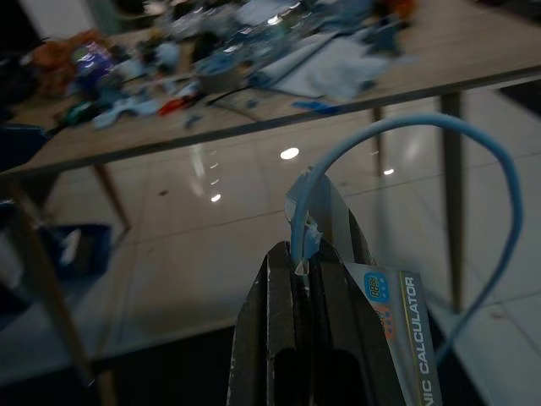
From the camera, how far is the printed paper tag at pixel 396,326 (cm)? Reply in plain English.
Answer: The depth of the printed paper tag at pixel 396,326 is 10.0 centimeters.
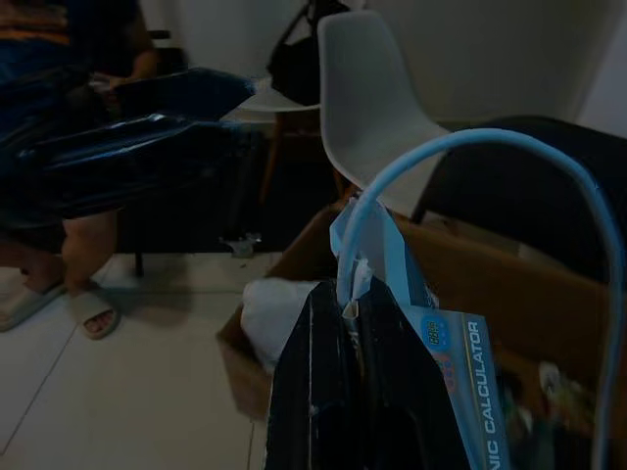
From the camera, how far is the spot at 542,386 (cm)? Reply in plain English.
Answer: The depth of the spot at 542,386 is 50.9 centimeters.
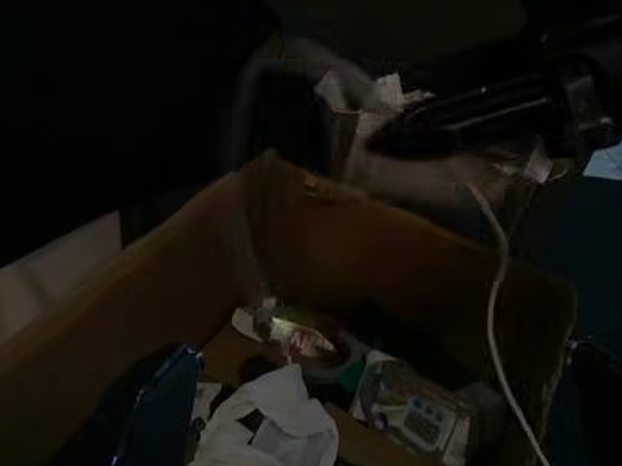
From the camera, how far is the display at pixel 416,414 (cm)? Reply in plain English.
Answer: The depth of the display at pixel 416,414 is 50.6 centimeters.
